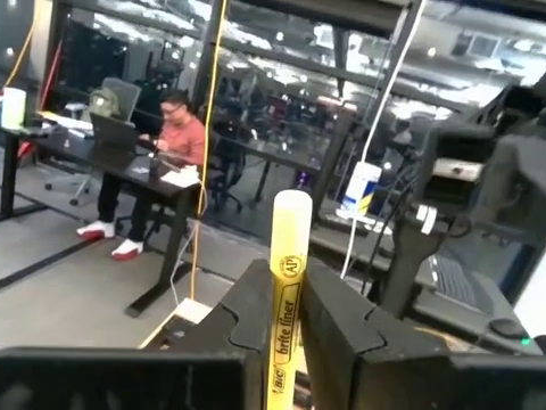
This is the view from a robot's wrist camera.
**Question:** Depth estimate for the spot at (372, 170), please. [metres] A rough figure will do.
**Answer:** 1.6 metres

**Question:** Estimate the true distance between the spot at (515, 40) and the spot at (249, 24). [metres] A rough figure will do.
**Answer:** 2.1 metres

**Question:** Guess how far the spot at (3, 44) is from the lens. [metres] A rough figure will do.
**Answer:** 3.4 metres

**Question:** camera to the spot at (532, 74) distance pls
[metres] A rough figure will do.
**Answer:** 3.1 metres

